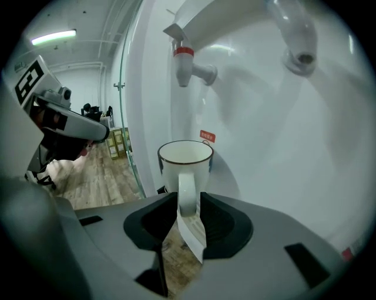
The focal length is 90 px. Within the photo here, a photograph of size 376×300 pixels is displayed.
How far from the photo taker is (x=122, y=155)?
126.5 centimetres

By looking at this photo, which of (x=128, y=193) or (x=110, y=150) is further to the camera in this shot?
(x=110, y=150)

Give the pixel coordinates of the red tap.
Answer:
(183, 59)

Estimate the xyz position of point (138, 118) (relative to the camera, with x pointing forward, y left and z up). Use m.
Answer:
(0.399, 0.252, 0.154)

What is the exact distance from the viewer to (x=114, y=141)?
111.8 centimetres

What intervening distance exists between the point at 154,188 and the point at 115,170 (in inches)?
29.53

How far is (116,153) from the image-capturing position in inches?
46.36

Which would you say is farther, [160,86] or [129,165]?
[129,165]

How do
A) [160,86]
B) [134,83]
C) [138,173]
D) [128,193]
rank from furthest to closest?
[128,193] > [138,173] > [160,86] > [134,83]

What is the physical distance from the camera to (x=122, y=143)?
1239mm

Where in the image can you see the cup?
(184, 159)

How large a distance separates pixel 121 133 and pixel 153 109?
1.148 meters

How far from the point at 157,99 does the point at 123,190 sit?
818 mm

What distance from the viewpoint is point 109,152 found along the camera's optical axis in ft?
3.558

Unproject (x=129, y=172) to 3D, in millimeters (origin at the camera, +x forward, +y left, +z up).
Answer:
(920, 705, -278)

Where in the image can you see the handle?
[187, 191]

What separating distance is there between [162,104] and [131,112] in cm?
17.5

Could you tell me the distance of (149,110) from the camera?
42.5 cm

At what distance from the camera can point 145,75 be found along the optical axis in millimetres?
343

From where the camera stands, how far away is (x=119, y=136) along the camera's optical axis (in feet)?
3.870
